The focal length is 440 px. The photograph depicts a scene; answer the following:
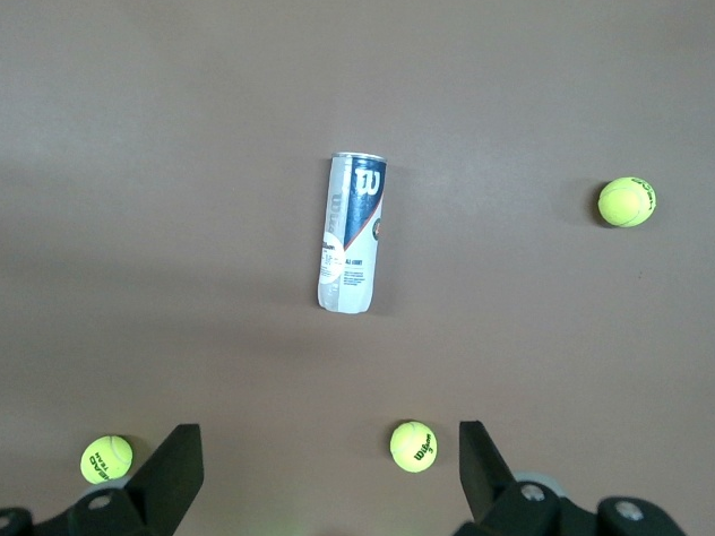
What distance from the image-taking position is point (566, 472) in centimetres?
66.9

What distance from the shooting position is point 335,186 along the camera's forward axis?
22.55 inches

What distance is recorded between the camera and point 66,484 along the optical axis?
27.61 inches

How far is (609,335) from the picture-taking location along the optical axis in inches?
25.23

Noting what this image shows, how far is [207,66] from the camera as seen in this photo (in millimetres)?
615

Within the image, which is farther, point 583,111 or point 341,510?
point 341,510

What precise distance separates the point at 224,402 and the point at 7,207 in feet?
1.426

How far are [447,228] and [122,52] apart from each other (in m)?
0.525

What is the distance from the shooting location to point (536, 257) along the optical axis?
2.072 ft

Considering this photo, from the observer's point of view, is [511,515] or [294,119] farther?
[294,119]

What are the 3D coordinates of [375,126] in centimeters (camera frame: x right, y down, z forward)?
(2.5, -20.0, 61.8)

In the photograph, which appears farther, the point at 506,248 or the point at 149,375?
the point at 149,375

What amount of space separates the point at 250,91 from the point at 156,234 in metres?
0.250

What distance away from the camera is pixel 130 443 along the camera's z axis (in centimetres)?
68.9

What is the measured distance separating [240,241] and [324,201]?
0.448 feet

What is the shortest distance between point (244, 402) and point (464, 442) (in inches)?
23.28

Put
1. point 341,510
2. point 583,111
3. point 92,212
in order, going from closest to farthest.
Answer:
point 583,111, point 92,212, point 341,510

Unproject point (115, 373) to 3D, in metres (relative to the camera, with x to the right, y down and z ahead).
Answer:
(-0.374, 0.164, 0.675)

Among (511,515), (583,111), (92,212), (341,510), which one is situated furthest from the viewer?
(341,510)

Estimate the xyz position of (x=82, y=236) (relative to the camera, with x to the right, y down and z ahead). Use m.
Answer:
(-0.411, -0.047, 0.651)

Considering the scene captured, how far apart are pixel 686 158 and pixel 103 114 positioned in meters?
0.830

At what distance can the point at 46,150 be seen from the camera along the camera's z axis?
637mm

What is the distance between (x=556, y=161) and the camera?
614 millimetres
